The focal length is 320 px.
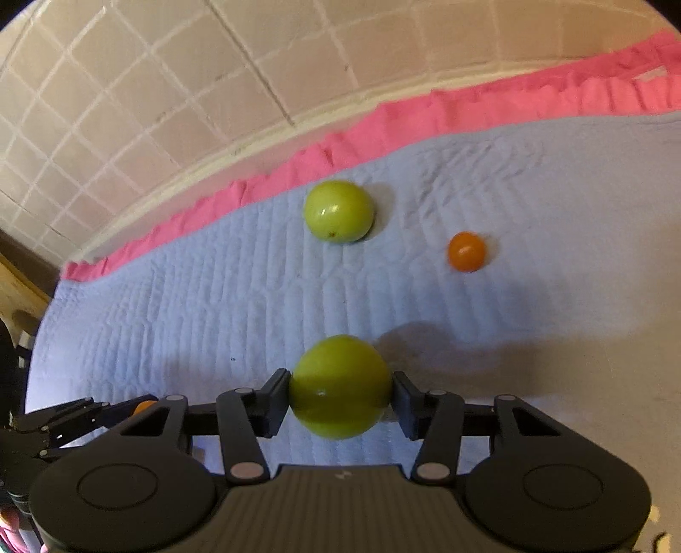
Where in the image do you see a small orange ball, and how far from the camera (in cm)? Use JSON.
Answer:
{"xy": [467, 251], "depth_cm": 17.3}

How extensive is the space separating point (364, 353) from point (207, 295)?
0.587 ft

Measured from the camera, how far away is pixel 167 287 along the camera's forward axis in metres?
0.284

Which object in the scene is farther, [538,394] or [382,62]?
[382,62]

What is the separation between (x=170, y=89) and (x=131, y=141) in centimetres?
8.5

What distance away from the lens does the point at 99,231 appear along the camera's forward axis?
15.19 inches

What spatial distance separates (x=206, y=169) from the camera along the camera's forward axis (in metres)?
0.321

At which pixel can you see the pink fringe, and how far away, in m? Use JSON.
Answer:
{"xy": [383, 127], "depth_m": 0.252}

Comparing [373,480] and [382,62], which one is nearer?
[373,480]

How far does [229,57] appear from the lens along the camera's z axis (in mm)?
211

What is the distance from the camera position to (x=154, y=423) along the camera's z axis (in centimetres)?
7.1

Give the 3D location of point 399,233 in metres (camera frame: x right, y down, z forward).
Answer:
(0.039, -0.046, 0.212)

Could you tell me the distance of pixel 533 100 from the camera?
205 millimetres

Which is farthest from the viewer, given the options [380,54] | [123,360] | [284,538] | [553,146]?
[123,360]

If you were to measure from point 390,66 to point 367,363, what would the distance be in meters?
0.263

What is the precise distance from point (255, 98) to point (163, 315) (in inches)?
8.94

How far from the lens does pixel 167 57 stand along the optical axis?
19.4 centimetres

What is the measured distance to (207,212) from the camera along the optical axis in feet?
1.010

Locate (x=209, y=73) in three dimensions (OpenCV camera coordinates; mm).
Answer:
(-123, -210, 221)

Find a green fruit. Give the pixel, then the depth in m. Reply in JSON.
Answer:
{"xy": [340, 386], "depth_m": 0.122}
